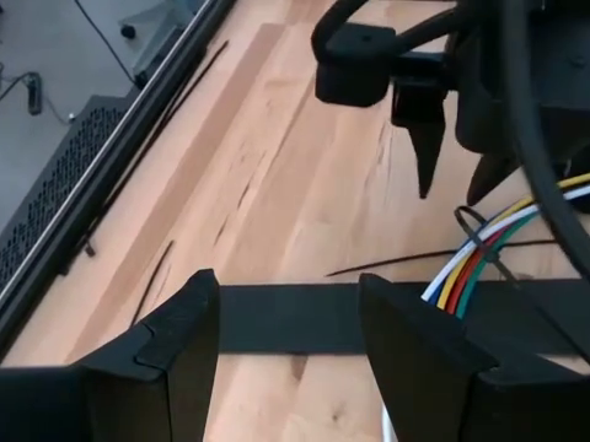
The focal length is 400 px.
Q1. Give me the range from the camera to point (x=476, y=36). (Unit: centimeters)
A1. Approx. 19.4 cm

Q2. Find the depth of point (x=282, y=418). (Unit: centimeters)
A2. Approx. 26.1 cm

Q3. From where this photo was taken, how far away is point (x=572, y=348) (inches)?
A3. Approx. 10.5 in

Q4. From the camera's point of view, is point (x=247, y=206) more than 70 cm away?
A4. Nope

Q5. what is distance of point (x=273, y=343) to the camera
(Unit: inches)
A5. Approx. 11.1 in

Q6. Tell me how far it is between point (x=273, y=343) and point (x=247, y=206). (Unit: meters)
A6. Approx. 0.122 m

